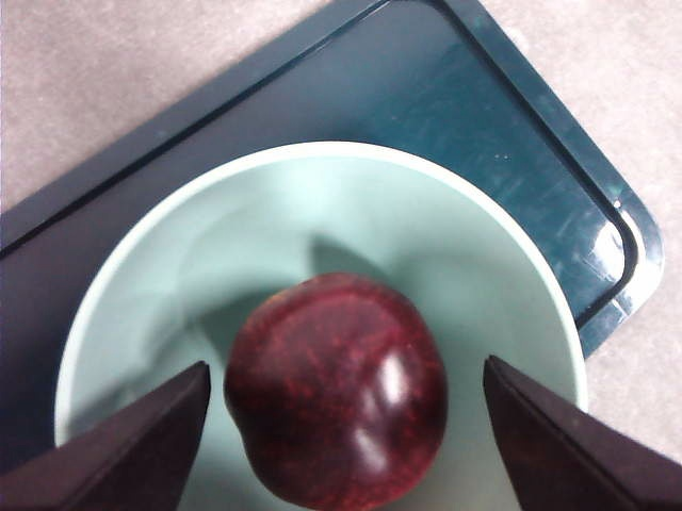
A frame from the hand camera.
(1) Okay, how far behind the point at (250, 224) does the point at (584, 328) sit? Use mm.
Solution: 35 millimeters.
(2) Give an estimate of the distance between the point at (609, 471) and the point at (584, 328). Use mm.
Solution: 119 millimeters.
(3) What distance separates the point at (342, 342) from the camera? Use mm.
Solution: 114 millimeters.
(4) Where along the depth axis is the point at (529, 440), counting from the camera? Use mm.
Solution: 97 millimeters.
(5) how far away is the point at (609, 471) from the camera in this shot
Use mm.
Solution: 73 millimeters.
